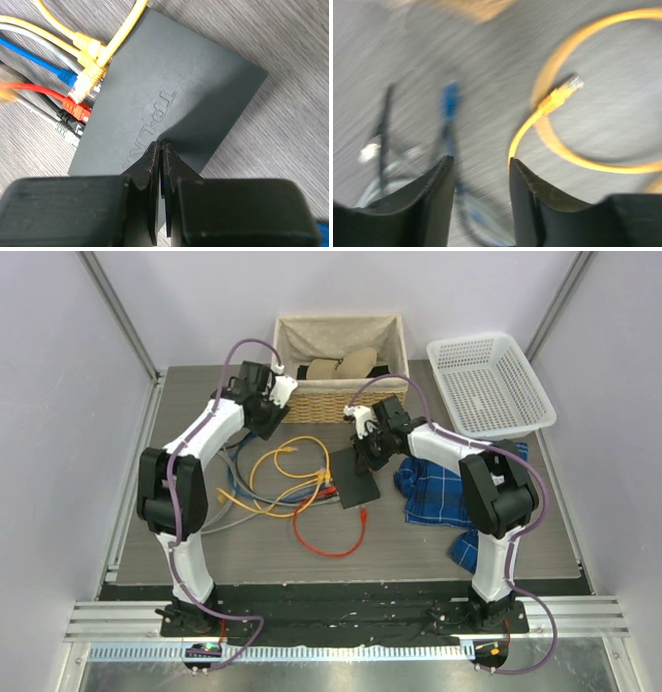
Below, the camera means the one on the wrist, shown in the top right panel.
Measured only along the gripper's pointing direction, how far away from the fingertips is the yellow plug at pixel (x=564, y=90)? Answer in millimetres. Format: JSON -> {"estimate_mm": 81}
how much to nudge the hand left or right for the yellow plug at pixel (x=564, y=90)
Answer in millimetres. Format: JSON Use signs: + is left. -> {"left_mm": -75}
